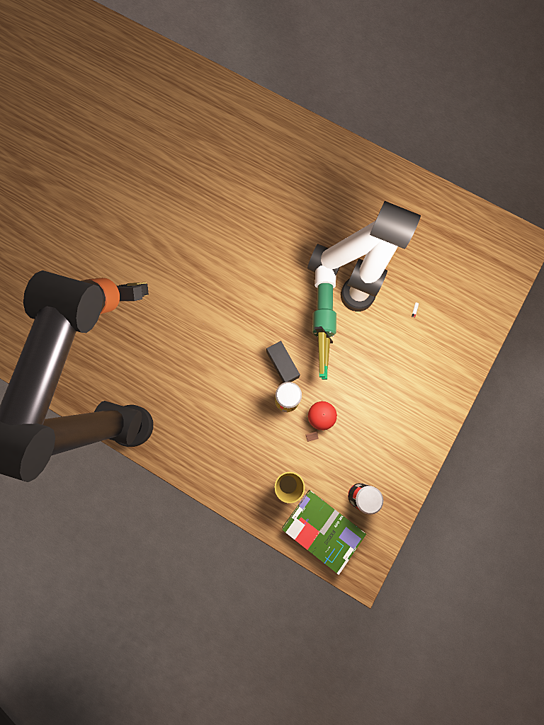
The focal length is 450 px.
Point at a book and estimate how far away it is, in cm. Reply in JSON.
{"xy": [324, 532], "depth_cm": 115.1}
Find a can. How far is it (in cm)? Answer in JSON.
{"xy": [287, 396], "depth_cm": 113.1}
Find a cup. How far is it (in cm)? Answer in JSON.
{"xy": [290, 487], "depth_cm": 120.2}
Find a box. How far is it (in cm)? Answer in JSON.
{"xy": [282, 362], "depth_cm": 121.8}
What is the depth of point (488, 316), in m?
1.302
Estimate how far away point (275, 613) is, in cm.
176.9
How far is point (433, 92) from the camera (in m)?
2.242
